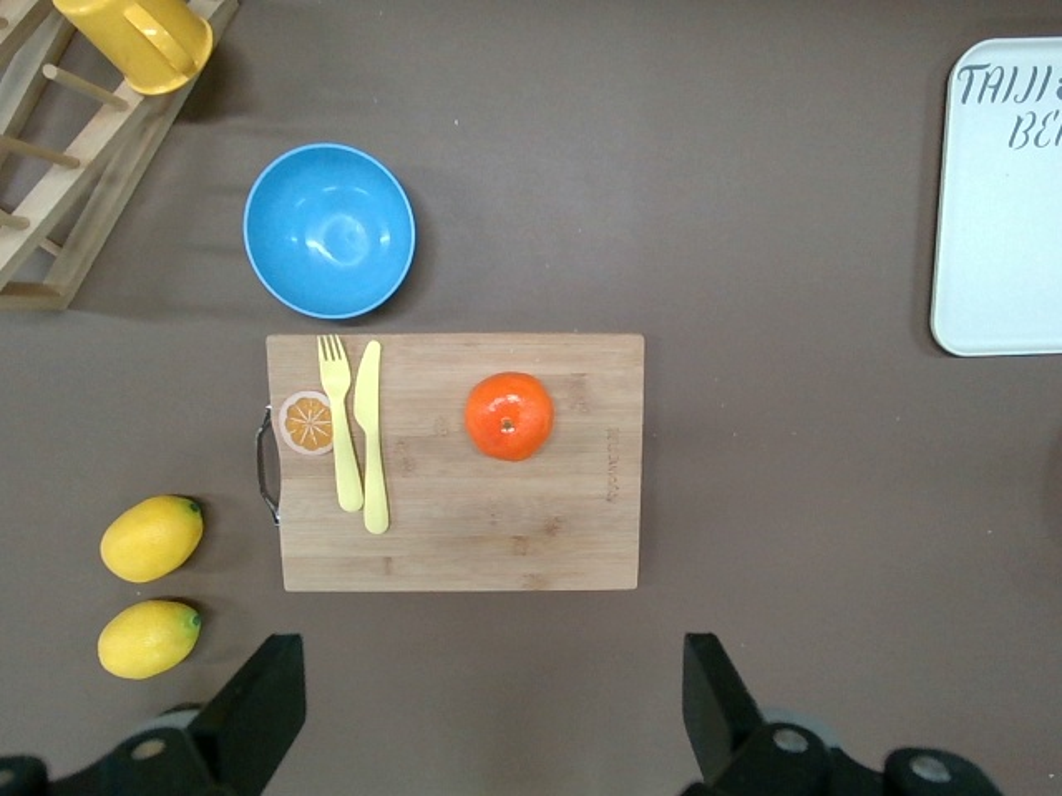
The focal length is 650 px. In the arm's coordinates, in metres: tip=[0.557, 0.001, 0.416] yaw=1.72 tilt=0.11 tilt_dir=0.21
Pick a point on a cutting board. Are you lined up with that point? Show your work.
Cutting board: pixel (548, 521)
Where the gripper would land: (520, 397)
Gap right in the picture: about 0.022 m
Gap up in the picture: about -0.125 m
Picture right, in the arm's axes = (cos(yaw), sin(yaw)) = (cos(1.72), sin(1.72)) = (-0.149, 0.989)
Picture up, in the arm's axes = (-sin(yaw), cos(yaw)) = (-0.989, -0.149)
Move = gap right * picture right + gap up * picture up = 0.022 * (-0.149, 0.989) + (-0.125) * (-0.989, -0.149) = (0.120, 0.040) m
Target = tip + move = (0.557, 0.001) + (0.120, 0.040) = (0.677, 0.041) m
Length of the move = sqrt(0.120^2 + 0.040^2) = 0.126 m
Lined up (within 0.02 m)? 0.126 >= 0.02, so no
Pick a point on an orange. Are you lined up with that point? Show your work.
Orange: pixel (510, 405)
Where the gripper would land: (520, 397)
Gap right in the picture: about -0.008 m
Gap up in the picture: about -0.006 m
Picture right, in the arm's axes = (cos(yaw), sin(yaw)) = (cos(1.72), sin(1.72)) = (-0.149, 0.989)
Picture up, in the arm's axes = (-sin(yaw), cos(yaw)) = (-0.989, -0.149)
Move = gap right * picture right + gap up * picture up = -0.008 * (-0.149, 0.989) + (-0.006) * (-0.989, -0.149) = (0.007, -0.007) m
Target = tip + move = (0.557, 0.001) + (0.007, -0.007) = (0.564, -0.006) m
Length of the move = sqrt(0.007^2 + (-0.007)^2) = 0.010 m
Lined up (within 0.02 m)? 0.010 < 0.02, so yes
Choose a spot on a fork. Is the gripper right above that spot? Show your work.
Fork: pixel (334, 365)
Where the gripper would land: (520, 397)
Gap right in the picture: about -0.160 m
Gap up in the picture: about 0.023 m
Picture right, in the arm's axes = (cos(yaw), sin(yaw)) = (cos(1.72), sin(1.72)) = (-0.149, 0.989)
Picture up, in the arm's axes = (-sin(yaw), cos(yaw)) = (-0.989, -0.149)
Move = gap right * picture right + gap up * picture up = -0.160 * (-0.149, 0.989) + 0.023 * (-0.989, -0.149) = (0.001, -0.162) m
Target = tip + move = (0.557, 0.001) + (0.001, -0.162) = (0.558, -0.161) m
Length of the move = sqrt(0.001^2 + (-0.162)^2) = 0.162 m
Lined up (within 0.02 m)? 0.162 >= 0.02, so no
